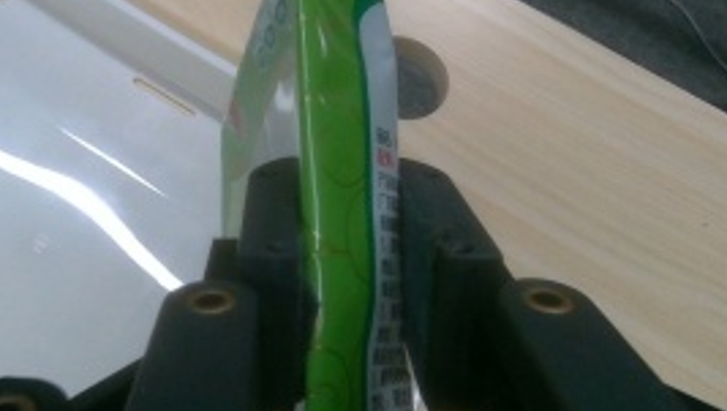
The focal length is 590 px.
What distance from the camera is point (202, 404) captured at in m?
0.05

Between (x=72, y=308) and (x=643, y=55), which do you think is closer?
(x=72, y=308)

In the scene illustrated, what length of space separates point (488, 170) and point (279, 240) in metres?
0.24

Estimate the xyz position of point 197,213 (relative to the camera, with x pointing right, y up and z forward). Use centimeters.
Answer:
(-7.4, -0.4, 25.9)

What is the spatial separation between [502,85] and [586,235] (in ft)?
0.29

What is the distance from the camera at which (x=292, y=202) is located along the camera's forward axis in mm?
89

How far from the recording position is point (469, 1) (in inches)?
13.35

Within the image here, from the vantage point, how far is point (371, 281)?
86 mm

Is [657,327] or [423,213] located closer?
[423,213]

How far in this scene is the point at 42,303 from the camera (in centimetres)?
23.2

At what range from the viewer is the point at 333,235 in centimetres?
8.4

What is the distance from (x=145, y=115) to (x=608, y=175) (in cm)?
23.3

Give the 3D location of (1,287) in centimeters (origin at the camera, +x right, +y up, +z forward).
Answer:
(-14.9, -3.4, 23.0)

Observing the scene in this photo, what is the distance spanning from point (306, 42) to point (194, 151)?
0.639 feet

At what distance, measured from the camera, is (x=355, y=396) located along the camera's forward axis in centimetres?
8.4

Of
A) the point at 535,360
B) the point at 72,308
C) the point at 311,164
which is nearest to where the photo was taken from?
the point at 535,360

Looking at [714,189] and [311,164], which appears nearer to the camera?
[311,164]

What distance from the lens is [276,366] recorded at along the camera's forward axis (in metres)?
0.08

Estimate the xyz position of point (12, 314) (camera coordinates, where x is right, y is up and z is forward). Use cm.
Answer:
(-14.3, -4.5, 22.7)

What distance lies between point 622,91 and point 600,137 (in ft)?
0.12

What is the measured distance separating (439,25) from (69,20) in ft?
0.64

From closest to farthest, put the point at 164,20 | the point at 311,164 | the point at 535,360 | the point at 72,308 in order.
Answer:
1. the point at 535,360
2. the point at 311,164
3. the point at 72,308
4. the point at 164,20

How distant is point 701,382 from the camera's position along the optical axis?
0.956 ft
